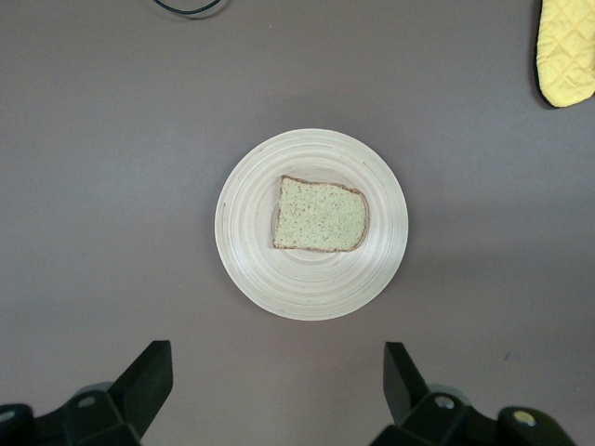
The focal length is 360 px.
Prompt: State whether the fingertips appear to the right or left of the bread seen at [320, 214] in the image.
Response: Left

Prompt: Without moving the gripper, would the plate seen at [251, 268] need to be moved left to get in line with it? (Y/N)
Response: N

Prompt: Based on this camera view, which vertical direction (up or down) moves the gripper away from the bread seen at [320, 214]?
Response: Down

